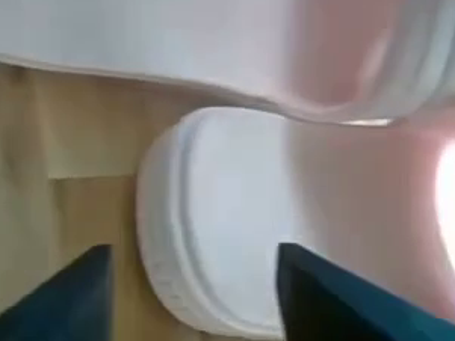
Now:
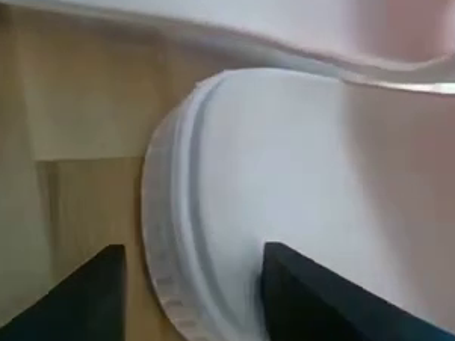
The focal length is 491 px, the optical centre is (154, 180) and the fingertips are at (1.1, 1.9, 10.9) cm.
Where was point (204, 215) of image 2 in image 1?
[190, 218]
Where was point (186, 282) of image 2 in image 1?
[176, 267]
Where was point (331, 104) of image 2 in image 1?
[278, 136]
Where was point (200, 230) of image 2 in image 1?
[187, 229]
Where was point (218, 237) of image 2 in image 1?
[200, 235]
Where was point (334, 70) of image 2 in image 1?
[277, 110]
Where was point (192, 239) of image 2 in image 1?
[181, 236]
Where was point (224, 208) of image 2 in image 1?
[203, 213]
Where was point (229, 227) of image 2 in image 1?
[207, 227]
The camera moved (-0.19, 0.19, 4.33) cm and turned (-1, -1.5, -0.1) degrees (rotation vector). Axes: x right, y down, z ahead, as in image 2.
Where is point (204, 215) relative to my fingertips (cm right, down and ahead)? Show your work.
Same point in image 1: (190, 218)
Lens distortion: small
Corrected for the turn = (190, 218) rotated by (1, 1.5, 0.1) degrees = (203, 210)
Shift in y = 210 − 215 = -5 px, too small to triangulate
Estimated depth ≈ 11.0 cm
Right of the camera = (x − centre x) × depth / focal length = (204 − 154) × 11.0 / 491 = 1.1 cm
Down from the camera = (y − centre y) × depth / focal length = (215 − 180) × 11.0 / 491 = 0.8 cm
Offset = (right, down, depth) − fingertips = (1.1, 0.8, 11.0) − (1.1, 1.9, 10.9) = (0.0, -1.1, 0.1) cm
Between the fingers? yes
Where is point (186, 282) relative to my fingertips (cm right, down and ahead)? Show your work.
Same point in image 1: (176, 267)
Lens distortion: small
Corrected for the turn = (176, 267) rotated by (1, 1.5, 0.1) degrees = (189, 258)
Shift in y = 258 − 282 = -24 px
Pixels from centre = 258 − 180 = 78 px
Depth = (focal length × move down − pixels from centre × move ahead) / shift = (491 × 0.19 − 78 × 4.33) / (-24) = (93.29 − 337.74) / (-24) = -244.45 / (-24) = 10.2 cm
Right of the camera = (x − centre x) × depth / focal length = (186 − 154) × 10.2 / 491 = 0.7 cm
Down from the camera = (y − centre y) × depth / focal length = (282 − 180) × 10.2 / 491 = 2.1 cm
Offset = (right, down, depth) − fingertips = (0.7, 2.1, 10.2) − (1.1, 1.9, 10.9) = (-0.4, 0.2, -0.7) cm
Between the fingers? yes
